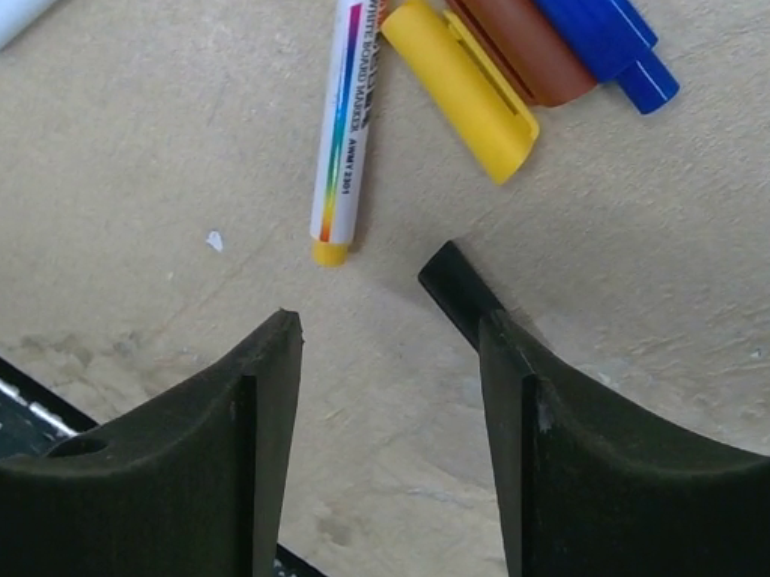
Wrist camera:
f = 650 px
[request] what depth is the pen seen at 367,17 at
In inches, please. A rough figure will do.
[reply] 5 inches.
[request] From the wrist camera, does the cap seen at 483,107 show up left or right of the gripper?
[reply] Right.
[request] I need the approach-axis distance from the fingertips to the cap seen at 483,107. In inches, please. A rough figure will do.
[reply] 1 inch.
